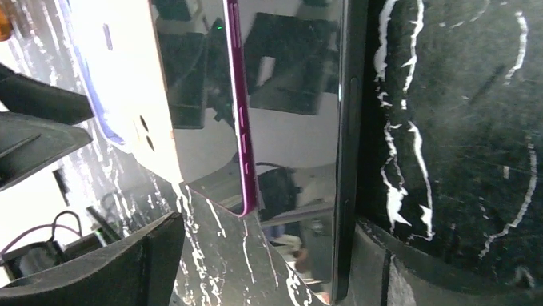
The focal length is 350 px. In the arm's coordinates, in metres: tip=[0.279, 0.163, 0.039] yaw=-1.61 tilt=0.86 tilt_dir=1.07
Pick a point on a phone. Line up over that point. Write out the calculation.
Phone: pixel (302, 19)
Going straight down, the gripper lands at: (290, 205)
Gap right in the image ≈ 0.004 m
Gap up in the image ≈ 0.078 m
Image right, in the arm's axes = (cos(yaw), sin(yaw)) = (cos(-1.61), sin(-1.61)) = (-0.039, -0.999)
Image up, in the arm's axes = (-sin(yaw), cos(yaw)) = (0.999, -0.039)
Move = gap right × image right + gap up × image up = 0.004 × (-0.039, -0.999) + 0.078 × (0.999, -0.039) = (0.078, -0.007) m
Target = tip + move = (0.279, 0.163) + (0.078, -0.007) = (0.357, 0.156) m
Distance to move = √(0.078² + (-0.007)²) = 0.078 m
Lined up before the move (within 0.02 m)? 0.078 ≥ 0.02, so no
